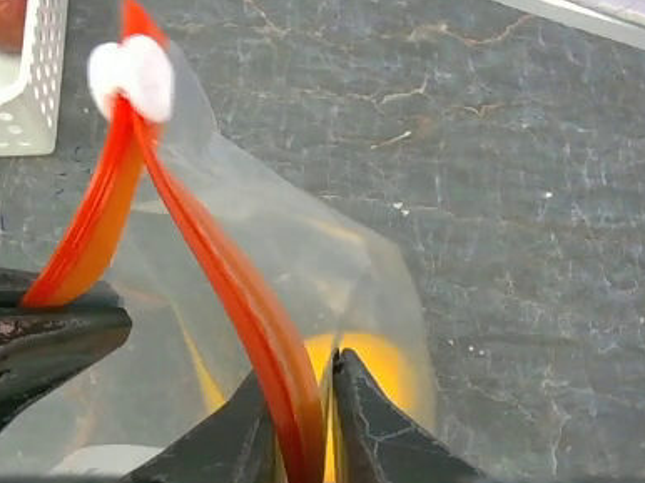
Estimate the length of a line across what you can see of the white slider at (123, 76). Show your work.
Actual size ~ 1.6 cm
Edges: (87, 74), (175, 81)
Size in pixels = sqrt((175 - 87)**2 + (81 - 74)**2) = 88 px
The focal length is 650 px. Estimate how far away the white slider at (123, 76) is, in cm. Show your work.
Distance from the camera = focal length * actual size / size in pixels = 650 * 1.6 / 88 = 11.8 cm
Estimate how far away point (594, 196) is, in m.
0.469
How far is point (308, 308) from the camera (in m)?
0.425
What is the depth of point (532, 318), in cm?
43.3
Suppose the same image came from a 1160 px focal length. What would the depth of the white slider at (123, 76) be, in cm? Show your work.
Distance from the camera = focal length * actual size / size in pixels = 1160 * 1.6 / 88 = 21.1 cm
